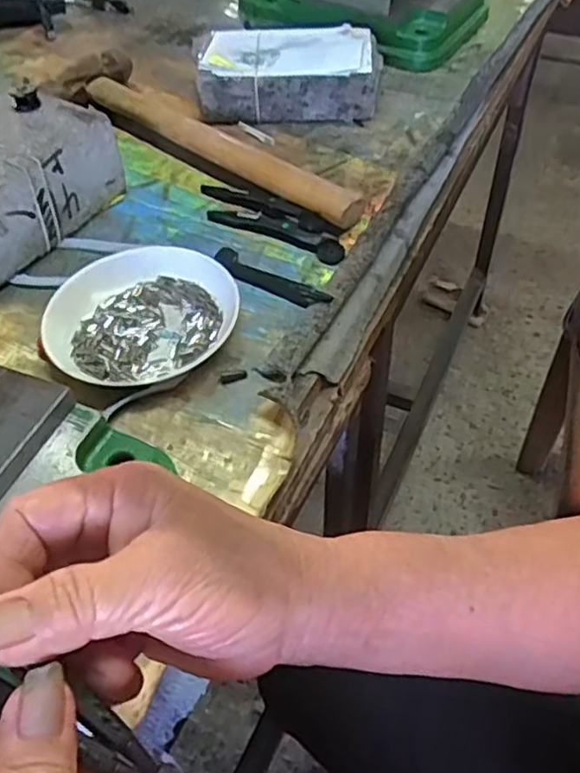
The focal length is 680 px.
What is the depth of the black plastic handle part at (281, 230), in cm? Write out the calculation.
Edge pixels: (202, 193), (345, 248)
Actual size ≈ 11.2 cm
Size in the image = √((345 − 202)² + (248 − 193)²) = 153 px
Distance = focal length × actual size ÷ size in the image = 680 × 11.2 ÷ 153 = 49.8 cm
